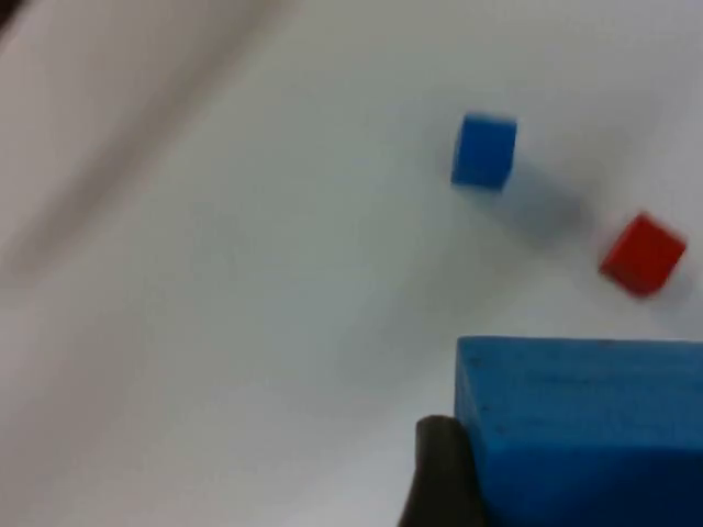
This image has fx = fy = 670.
Input: Under 13 cm from the camera, the point at column 542, row 433? Format: JSON
Output: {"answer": true}
Input: Under 50 cm from the camera, the point at column 670, row 291? Format: JSON
Output: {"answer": true}
Input: Under 77 cm from the camera, the point at column 308, row 426? Format: JSON
Output: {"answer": true}
Input: Under 90 cm from the camera, the point at column 68, row 273? Format: JSON
Output: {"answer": true}
Input: Under 20 cm from the camera, the point at column 414, row 378? Format: JSON
Output: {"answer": false}
Input: Under 30 cm from the camera, the point at column 380, row 287? Format: JSON
Output: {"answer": false}
Input: What distance separates the point at column 305, row 458 from the camera? I need it in centimeters. Format: JSON
Output: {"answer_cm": 36.0}
Input: For the log: distance between the point at column 670, row 291 and the point at column 68, row 273? I need it in centimeters. Format: JSON
Output: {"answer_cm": 33.7}
